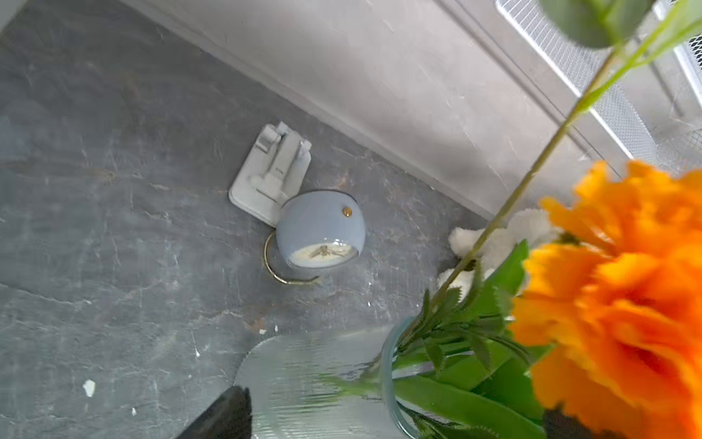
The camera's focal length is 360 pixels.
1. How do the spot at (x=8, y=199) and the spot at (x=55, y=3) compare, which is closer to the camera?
the spot at (x=8, y=199)
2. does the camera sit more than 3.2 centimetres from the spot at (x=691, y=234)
yes
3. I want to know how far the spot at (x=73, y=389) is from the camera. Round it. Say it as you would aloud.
twenty-nine centimetres
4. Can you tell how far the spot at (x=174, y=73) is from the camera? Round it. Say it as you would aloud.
forty-one centimetres
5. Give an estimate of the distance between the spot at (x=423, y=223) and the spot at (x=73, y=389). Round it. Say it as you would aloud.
forty-three centimetres
